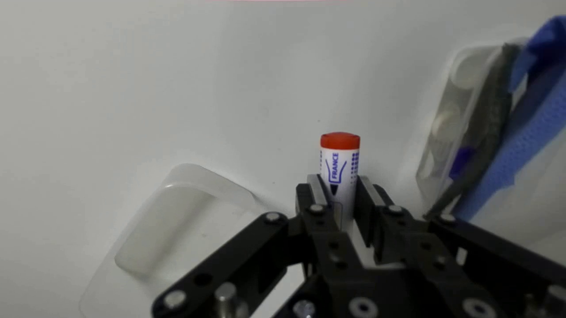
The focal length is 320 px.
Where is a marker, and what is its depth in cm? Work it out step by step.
Location: (338, 142)
Edges: (323, 180), (356, 183)
Span in pixels = sqrt((356 - 323)^2 + (183 - 180)^2) = 33 px
Real span: about 1.6 cm
Depth = focal length * real span / span in pixels = 320 * 1.6 / 33 = 15.5 cm
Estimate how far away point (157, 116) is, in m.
0.252
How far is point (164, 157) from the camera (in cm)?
27.2
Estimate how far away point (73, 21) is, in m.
0.207
